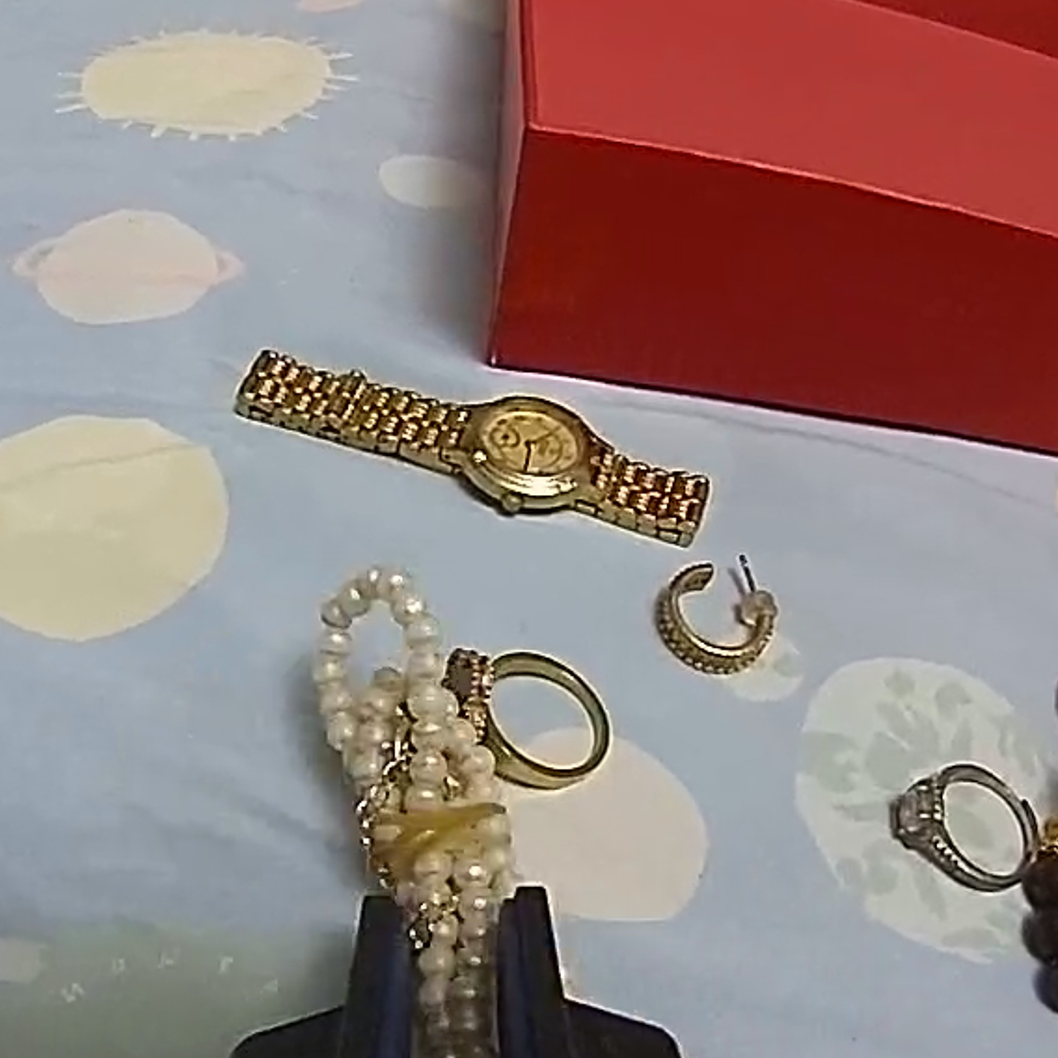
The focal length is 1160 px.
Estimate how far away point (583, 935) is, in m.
0.140
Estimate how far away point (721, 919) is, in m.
0.144
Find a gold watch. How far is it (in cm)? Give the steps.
Position in the image: (524, 453)
Opposite edges: (253, 364), (703, 514)
Size in pixels = sqrt((703 - 253)^2 + (514 - 364)^2) = 474 px
Real size: about 7.9 cm
Depth = focal length * real size / size in pixels = 1160 * 7.9 / 474 = 19.3 cm
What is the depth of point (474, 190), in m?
0.235
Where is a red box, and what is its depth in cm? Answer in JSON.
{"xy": [833, 142], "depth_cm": 27.5}
